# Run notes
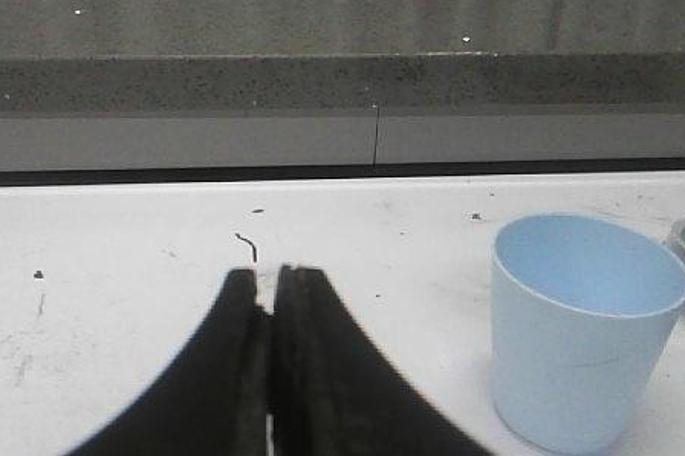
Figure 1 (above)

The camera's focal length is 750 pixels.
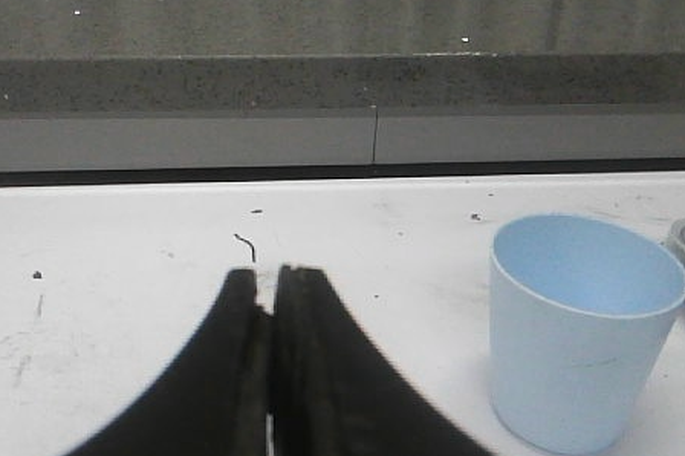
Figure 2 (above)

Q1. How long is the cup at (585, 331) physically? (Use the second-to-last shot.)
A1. 10.2 centimetres

